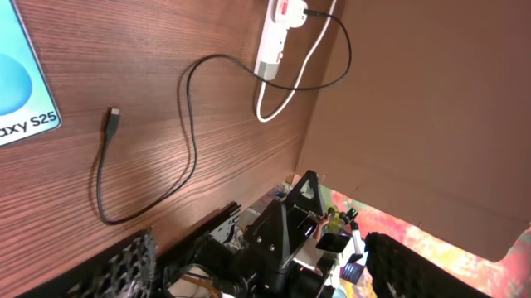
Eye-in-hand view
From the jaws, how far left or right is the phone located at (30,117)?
Probably 20.3 centimetres left.
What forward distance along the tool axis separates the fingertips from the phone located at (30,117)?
14.7 centimetres ahead.
